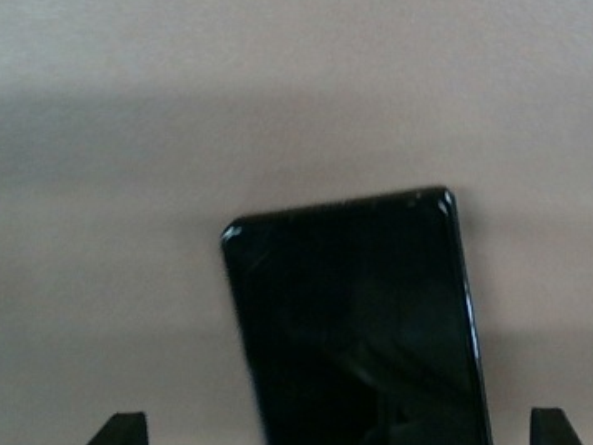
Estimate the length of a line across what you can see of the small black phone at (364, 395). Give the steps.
True size ≈ 7.0 cm
Edges: (260, 413), (481, 376)
Size in the image = √((481 − 260)² + (413 − 376)²) = 224 px
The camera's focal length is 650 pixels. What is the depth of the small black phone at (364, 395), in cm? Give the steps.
Distance = focal length × true size / size in the image = 650 × 7.0 / 224 = 20.3 cm
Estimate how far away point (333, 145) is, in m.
0.192
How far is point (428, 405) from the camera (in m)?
0.197
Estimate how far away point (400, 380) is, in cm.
19.5
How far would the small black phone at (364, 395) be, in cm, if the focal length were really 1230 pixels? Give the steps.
Distance = focal length × true size / size in the image = 1230 × 7.0 / 224 = 38.4 cm
